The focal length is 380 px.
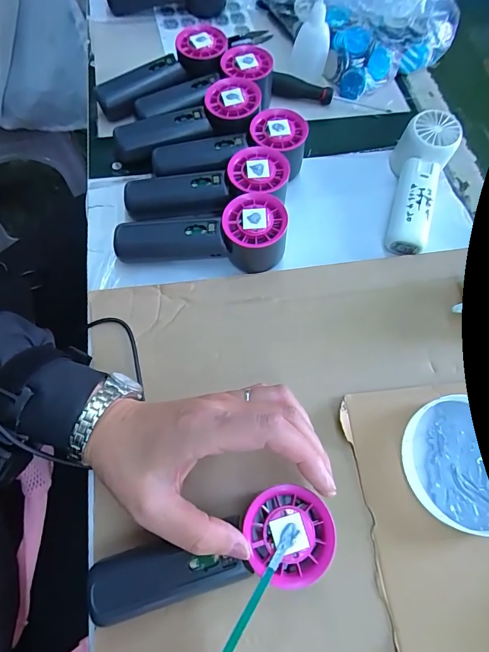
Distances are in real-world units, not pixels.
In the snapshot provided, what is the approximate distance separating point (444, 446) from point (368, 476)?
6.8cm

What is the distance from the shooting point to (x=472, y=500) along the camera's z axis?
294 mm

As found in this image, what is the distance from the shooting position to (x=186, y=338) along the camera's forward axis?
0.34m

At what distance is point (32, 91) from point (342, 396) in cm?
77.3

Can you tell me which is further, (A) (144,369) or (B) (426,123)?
(B) (426,123)

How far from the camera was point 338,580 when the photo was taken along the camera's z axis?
27.0 centimetres

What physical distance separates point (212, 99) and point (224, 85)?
0.02 meters

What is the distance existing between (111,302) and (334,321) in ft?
0.67

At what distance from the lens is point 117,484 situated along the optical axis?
0.755 ft

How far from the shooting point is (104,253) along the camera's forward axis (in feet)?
1.22

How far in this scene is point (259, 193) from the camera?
346 mm

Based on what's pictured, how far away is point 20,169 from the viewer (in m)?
1.29

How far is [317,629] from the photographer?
0.26 meters

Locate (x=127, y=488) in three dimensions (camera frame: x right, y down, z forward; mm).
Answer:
(-69, 96, 227)

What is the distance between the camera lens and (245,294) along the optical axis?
35.7cm

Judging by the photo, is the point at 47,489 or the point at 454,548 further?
the point at 47,489

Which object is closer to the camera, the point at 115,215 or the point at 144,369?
the point at 144,369

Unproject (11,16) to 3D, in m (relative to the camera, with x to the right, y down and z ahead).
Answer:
(-0.387, -0.514, 0.636)

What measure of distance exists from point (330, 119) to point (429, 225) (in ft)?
0.64

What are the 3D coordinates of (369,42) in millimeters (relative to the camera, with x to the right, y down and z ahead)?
(151, -344, 465)

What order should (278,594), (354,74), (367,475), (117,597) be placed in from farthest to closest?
(354,74) > (367,475) > (278,594) > (117,597)

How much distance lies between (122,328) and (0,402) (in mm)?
110

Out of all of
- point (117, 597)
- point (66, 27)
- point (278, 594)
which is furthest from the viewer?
point (66, 27)
